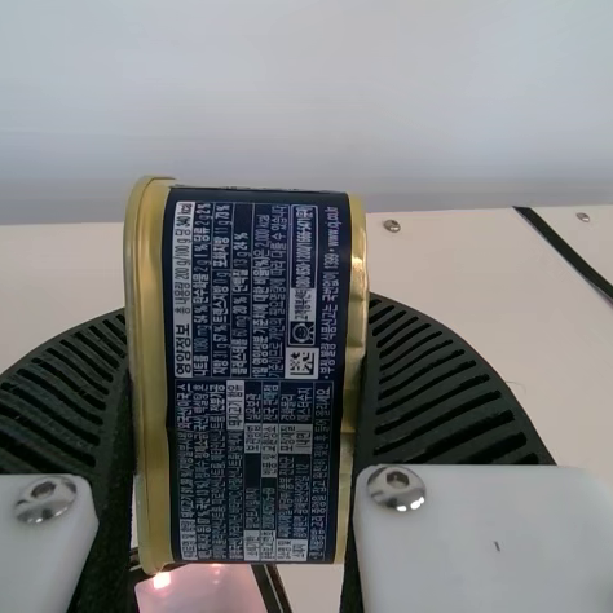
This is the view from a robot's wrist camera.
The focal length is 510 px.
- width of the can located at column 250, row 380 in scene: 46 millimetres
